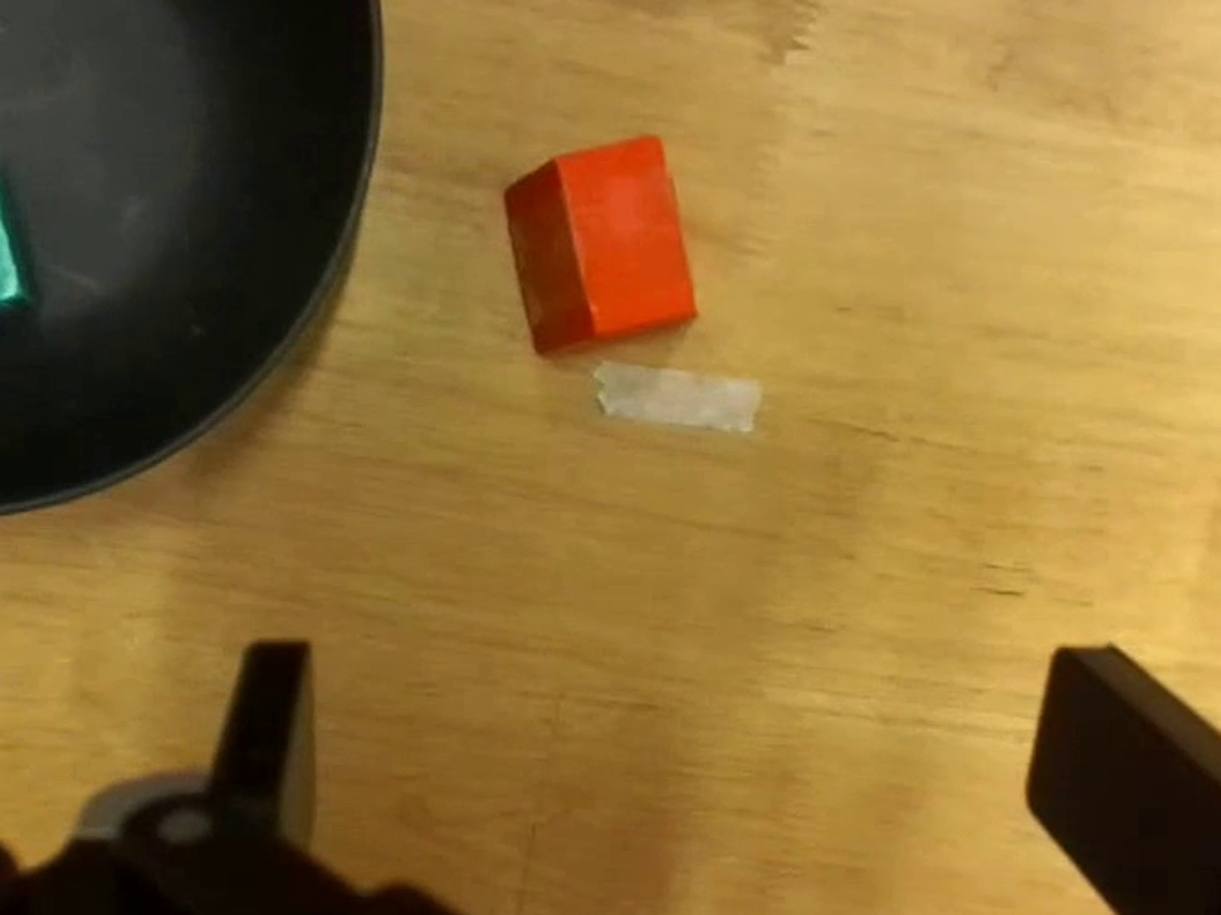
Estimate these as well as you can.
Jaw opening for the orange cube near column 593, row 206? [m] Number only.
0.042
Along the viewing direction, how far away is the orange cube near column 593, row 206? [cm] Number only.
30.4
